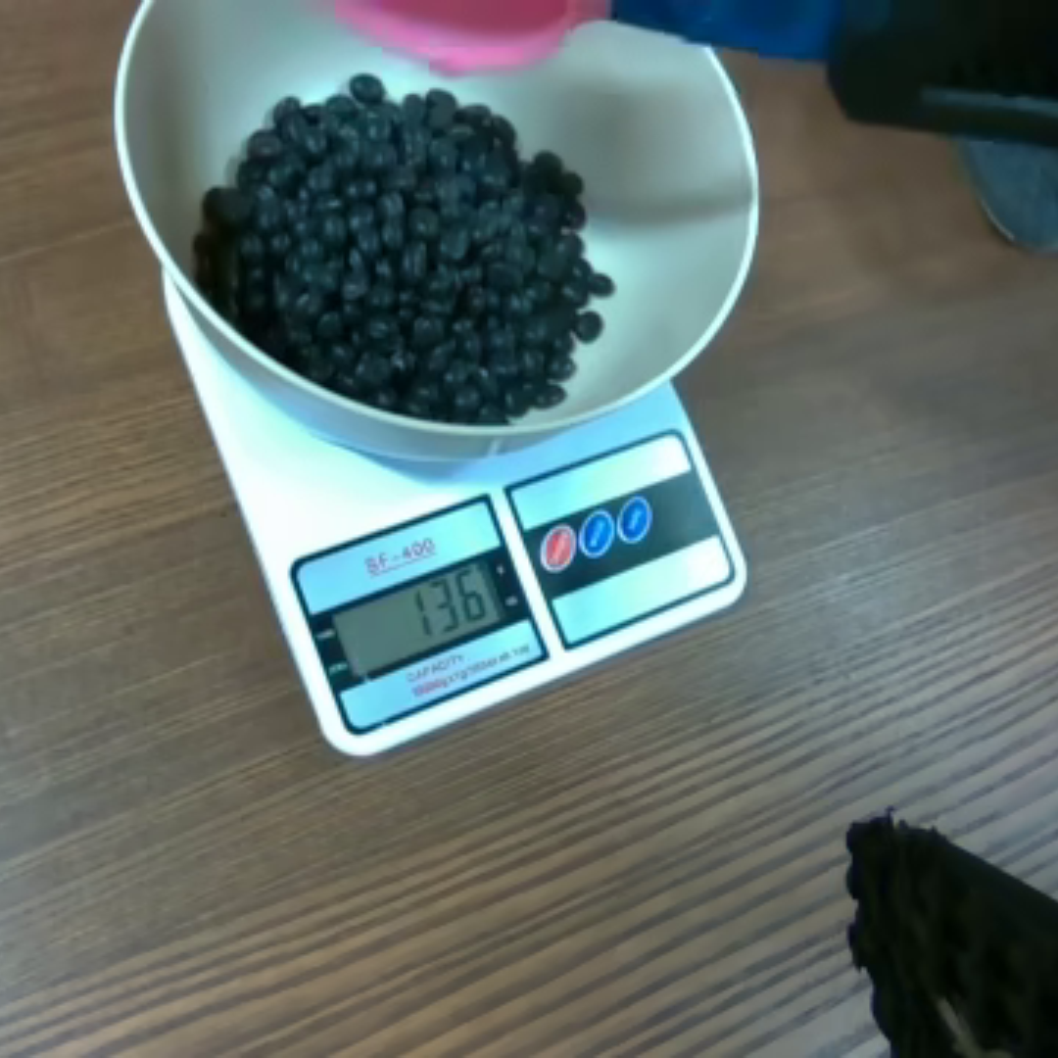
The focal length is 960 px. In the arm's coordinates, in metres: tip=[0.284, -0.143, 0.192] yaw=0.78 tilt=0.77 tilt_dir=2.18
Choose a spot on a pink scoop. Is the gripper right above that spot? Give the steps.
Pink scoop: pixel (471, 42)
Where the gripper would land: (313, 839)
Offset right in the picture ≈ 0.020 m
Offset up in the picture ≈ 0.172 m
Picture right, in the arm's axes = (cos(yaw), sin(yaw)) = (cos(0.78), sin(0.78)) = (0.711, 0.703)
Picture up, in the arm's axes = (-sin(yaw), cos(yaw)) = (-0.703, 0.711)
Move = offset right · picture right + offset up · picture up = 0.020 · (0.711, 0.703) + 0.172 · (-0.703, 0.711) = (-0.107, 0.136) m
Target = tip + move = (0.284, -0.143) + (-0.107, 0.136) = (0.177, -0.007) m
Length of the move = √((-0.107)² + 0.136²) = 0.173 m
Lined up (within 0.02 m)? 0.173 ≥ 0.02, so no
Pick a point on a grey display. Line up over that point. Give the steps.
Grey display: pixel (445, 606)
Where the gripper would land: (313, 839)
Offset right in the picture ≈ 0.036 m
Offset up in the picture ≈ 0.069 m
Picture right, in the arm's axes = (cos(yaw), sin(yaw)) = (cos(0.78), sin(0.78)) = (0.711, 0.703)
Picture up, in the arm's axes = (-sin(yaw), cos(yaw)) = (-0.703, 0.711)
Move = offset right · picture right + offset up · picture up = 0.036 · (0.711, 0.703) + 0.069 · (-0.703, 0.711) = (-0.023, 0.074) m
Target = tip + move = (0.284, -0.143) + (-0.023, 0.074) = (0.261, -0.069) m
Length of the move = √((-0.023)² + 0.074²) = 0.077 m
Lined up already (within 0.02 m)? 0.077 ≥ 0.02, so no
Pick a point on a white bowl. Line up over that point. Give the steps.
White bowl: pixel (627, 104)
Where the gripper would land: (313, 839)
Offset right in the picture ≈ 0.082 m
Offset up in the picture ≈ 0.218 m
Picture right, in the arm's axes = (cos(yaw), sin(yaw)) = (cos(0.78), sin(0.78)) = (0.711, 0.703)
Picture up, in the arm's axes = (-sin(yaw), cos(yaw)) = (-0.703, 0.711)
Move = offset right · picture right + offset up · picture up = 0.082 · (0.711, 0.703) + 0.218 · (-0.703, 0.711) = (-0.095, 0.213) m
Target = tip + move = (0.284, -0.143) + (-0.095, 0.213) = (0.189, 0.070) m
Length of the move = √((-0.095)² + 0.213²) = 0.233 m
Lined up already (within 0.02 m)? 0.233 ≥ 0.02, so no
